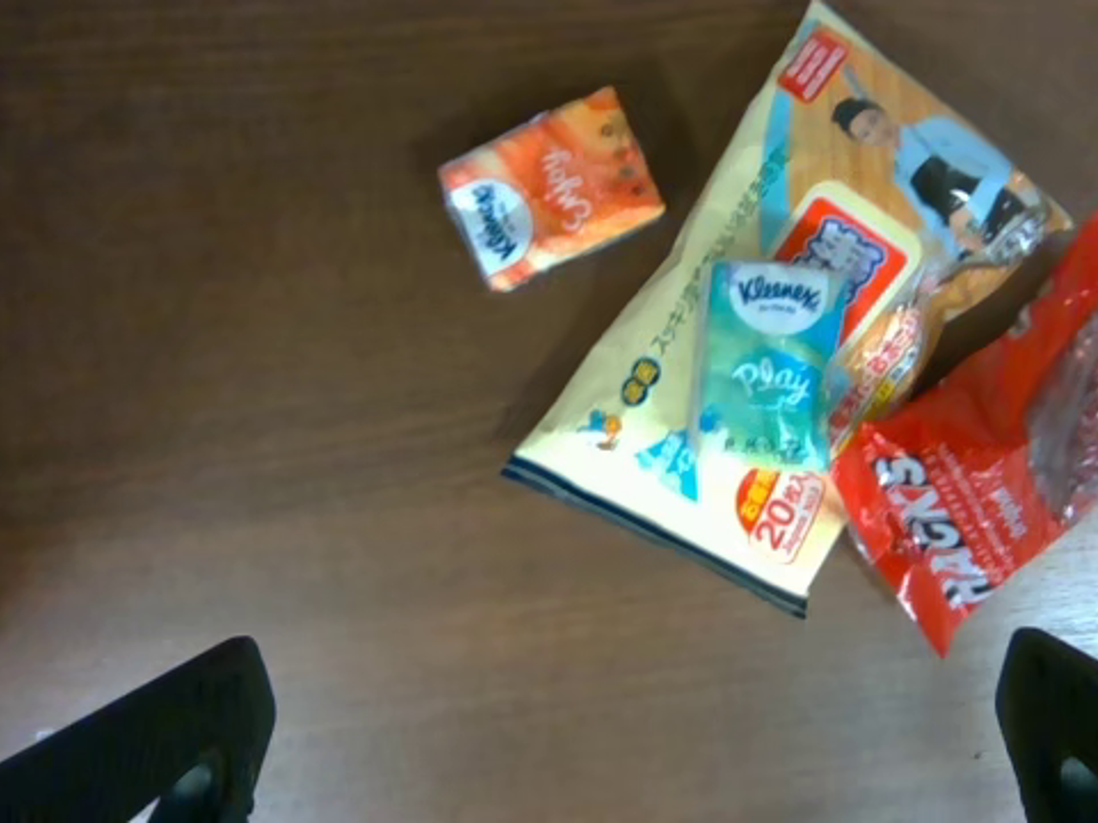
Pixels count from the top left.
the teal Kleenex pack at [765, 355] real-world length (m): 0.071
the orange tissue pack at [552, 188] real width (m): 0.075
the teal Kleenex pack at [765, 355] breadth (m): 0.047
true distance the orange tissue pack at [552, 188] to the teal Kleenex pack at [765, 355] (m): 0.103
